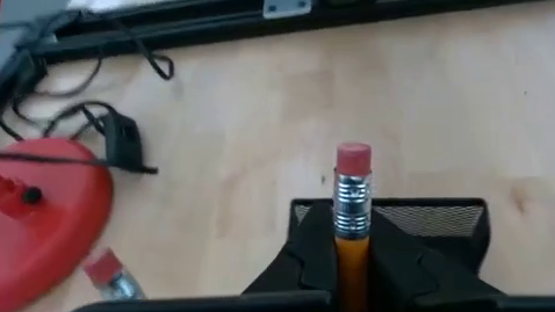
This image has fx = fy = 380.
> Say which is nearer to the lens: the spot at pixel (194, 256) or the pink eraser at (353, 158).
The pink eraser at (353, 158).
> Of the spot at pixel (387, 252) and the spot at pixel (339, 71), which lies nearer to the camera?
The spot at pixel (387, 252).
> Looking at this photo, what's the depth of the orange pencil at (352, 222)? No need to be exact.
Approx. 3 inches.
> How far is the spot at pixel (84, 80) from where the picture was taken? No need to be exact.
Approx. 16 inches.
